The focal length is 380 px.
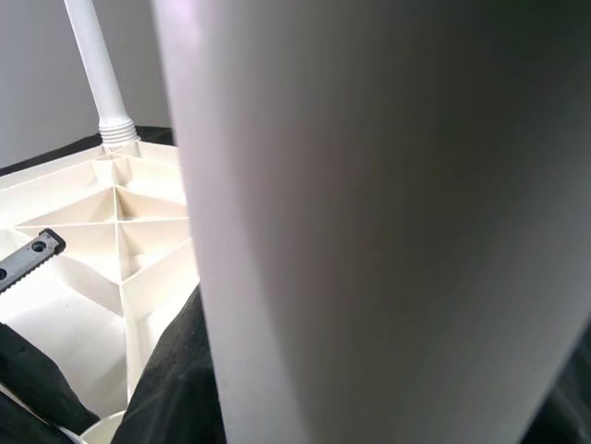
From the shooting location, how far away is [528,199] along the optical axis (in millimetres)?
49

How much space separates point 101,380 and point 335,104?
0.725ft

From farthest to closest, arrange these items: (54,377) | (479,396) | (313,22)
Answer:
(54,377)
(479,396)
(313,22)

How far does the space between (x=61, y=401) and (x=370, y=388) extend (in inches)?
6.00

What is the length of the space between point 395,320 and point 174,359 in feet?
0.125

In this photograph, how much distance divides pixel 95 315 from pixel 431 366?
25.6 centimetres

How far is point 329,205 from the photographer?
1.97 inches

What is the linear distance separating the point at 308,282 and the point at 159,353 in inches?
1.26

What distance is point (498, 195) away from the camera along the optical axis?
0.048 metres

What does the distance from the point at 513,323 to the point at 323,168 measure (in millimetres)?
38

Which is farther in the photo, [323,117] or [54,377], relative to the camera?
[54,377]

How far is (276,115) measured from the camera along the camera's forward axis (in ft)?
0.154

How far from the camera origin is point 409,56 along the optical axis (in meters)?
0.043

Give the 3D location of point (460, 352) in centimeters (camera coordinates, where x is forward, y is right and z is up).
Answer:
(5.8, 2.6, -2.1)

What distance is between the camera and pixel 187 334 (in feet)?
0.225

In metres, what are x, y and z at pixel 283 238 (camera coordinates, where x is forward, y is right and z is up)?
(0.053, -0.002, -0.003)

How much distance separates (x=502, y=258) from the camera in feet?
0.169

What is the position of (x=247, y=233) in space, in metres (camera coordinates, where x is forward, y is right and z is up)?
(0.054, -0.007, -0.002)

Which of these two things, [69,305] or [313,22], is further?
[69,305]

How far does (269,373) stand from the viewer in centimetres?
6.1

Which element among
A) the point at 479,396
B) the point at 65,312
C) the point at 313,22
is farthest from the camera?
the point at 65,312

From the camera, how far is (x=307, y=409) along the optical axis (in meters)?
0.063

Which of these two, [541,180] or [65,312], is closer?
[541,180]
